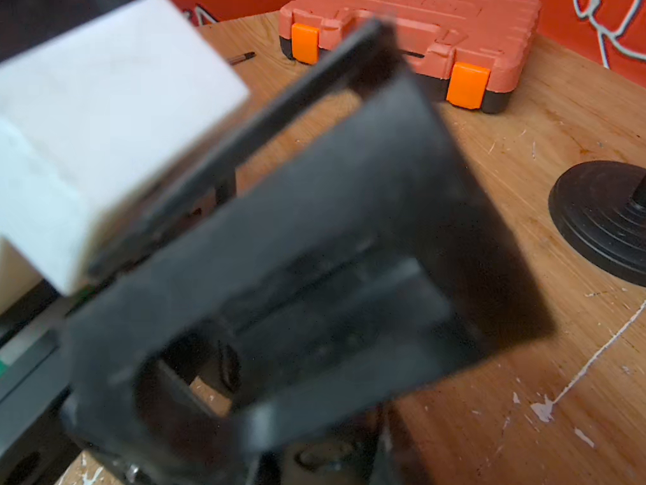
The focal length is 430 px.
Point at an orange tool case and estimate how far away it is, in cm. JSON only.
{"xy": [468, 28], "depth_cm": 45.4}
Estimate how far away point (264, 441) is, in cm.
7.2
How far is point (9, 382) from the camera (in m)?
0.095
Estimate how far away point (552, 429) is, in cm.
22.6
